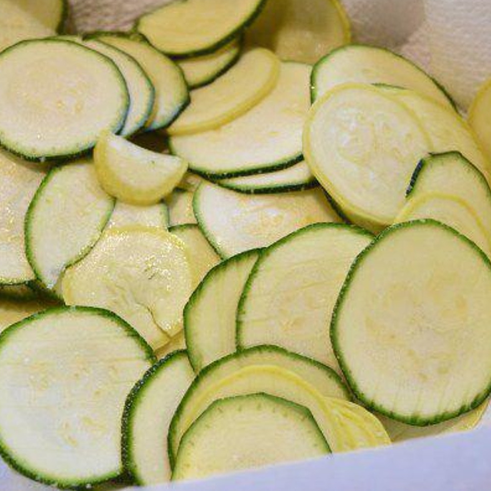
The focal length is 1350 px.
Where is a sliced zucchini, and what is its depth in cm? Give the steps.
Location: (422, 324)
Edge pixels: (419, 424), (426, 219)
Span in the image = sqrt((426 - 419)**2 + (424 - 219)**2) = 205 px
True span ~ 5.1 cm
Depth = focal length * true span / span in the image = 1350 * 5.1 / 205 = 33.6 cm
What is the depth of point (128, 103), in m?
0.382
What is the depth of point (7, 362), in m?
0.345
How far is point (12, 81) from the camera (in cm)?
38.4
